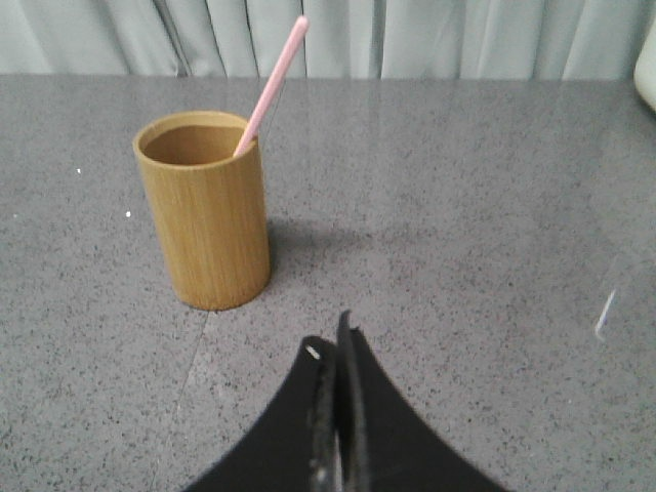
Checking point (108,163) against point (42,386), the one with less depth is point (42,386).
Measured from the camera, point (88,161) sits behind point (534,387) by 23.4 cm.
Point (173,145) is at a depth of 37.2 cm.
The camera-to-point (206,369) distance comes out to 35.1 cm.
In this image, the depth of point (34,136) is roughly 61.7 cm.
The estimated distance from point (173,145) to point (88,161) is 25.1 cm.
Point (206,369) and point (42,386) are 10.9 cm apart.
